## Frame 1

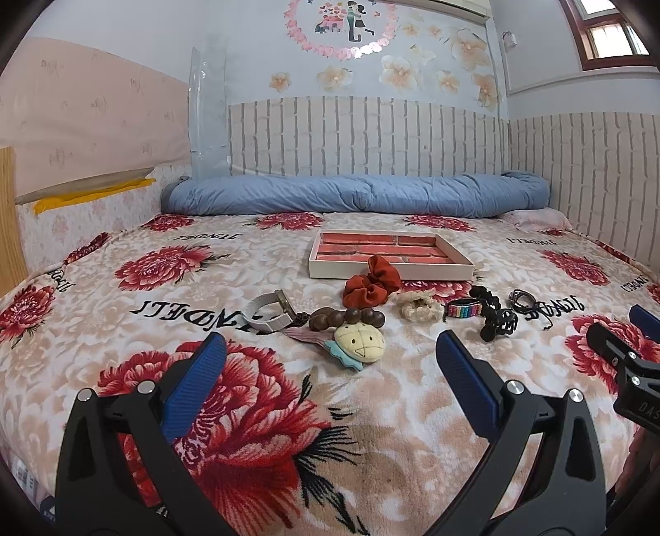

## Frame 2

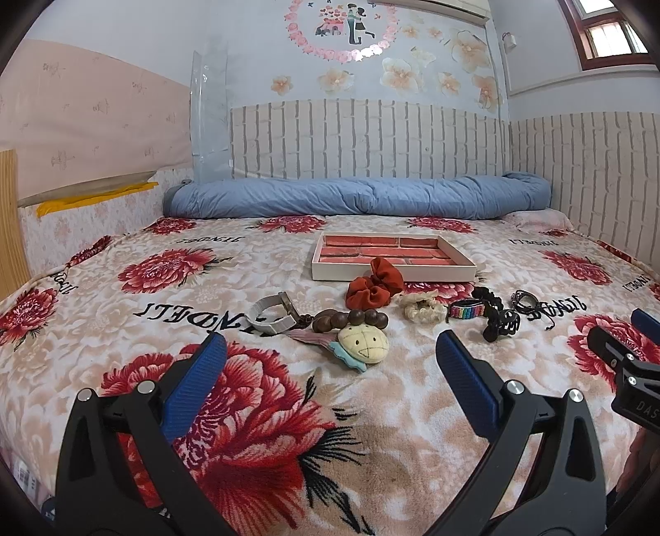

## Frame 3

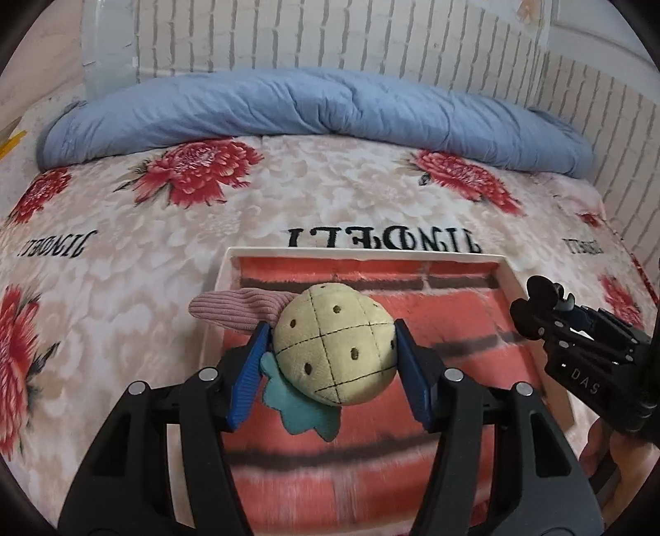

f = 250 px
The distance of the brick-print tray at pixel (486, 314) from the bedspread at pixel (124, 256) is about 44.1 centimeters.
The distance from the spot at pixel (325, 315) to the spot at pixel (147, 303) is 20.8 centimeters.
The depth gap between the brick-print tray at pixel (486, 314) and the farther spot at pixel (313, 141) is 26.1 centimeters.
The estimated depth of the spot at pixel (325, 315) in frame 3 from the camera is 10.1 centimeters.
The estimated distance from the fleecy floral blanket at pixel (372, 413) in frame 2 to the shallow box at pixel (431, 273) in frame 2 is 32.4 centimeters.
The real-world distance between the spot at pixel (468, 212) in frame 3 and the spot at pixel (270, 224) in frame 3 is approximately 32.2 centimeters.
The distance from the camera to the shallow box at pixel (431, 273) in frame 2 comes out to 46.0 centimeters.
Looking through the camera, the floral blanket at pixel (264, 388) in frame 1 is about 22.5 centimeters away.
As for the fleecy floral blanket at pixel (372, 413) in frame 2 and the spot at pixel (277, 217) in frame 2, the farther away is the spot at pixel (277, 217) in frame 2.
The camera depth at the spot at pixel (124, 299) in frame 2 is 37.8 centimeters.
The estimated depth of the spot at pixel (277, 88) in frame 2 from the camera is 123.1 centimeters.
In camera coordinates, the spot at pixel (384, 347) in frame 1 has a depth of 27.4 centimeters.
